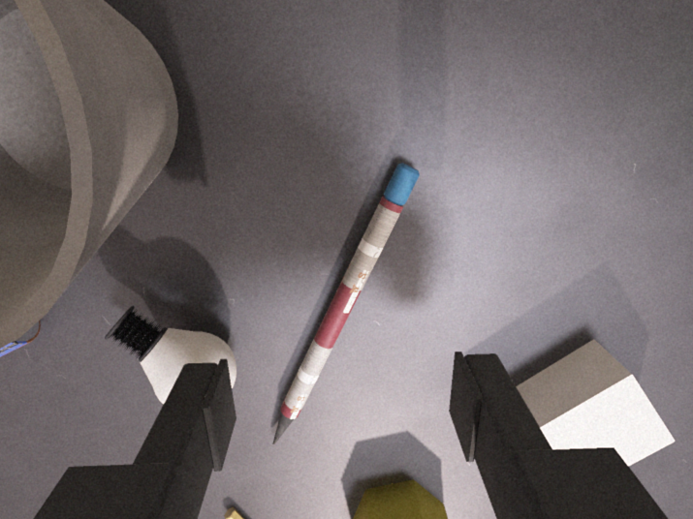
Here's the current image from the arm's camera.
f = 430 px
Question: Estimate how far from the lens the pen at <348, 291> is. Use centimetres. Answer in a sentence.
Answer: The pen at <348, 291> lies at roughly 14.9cm from the camera.

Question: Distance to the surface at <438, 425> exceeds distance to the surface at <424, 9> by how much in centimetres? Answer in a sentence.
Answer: The depth gap between the surface at <424, 9> and the farther surface at <438, 425> is 5.7cm.

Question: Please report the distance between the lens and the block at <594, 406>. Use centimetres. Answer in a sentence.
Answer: The z-distance from the camera to the block at <594, 406> is 15.2cm.

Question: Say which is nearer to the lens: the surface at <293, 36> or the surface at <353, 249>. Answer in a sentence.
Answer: Of the surface at <293, 36> and the surface at <353, 249>, nearest the camera position is the surface at <293, 36>.

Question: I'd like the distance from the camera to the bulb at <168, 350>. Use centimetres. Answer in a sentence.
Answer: From the look of it, the bulb at <168, 350> is 14.0cm from the camera.

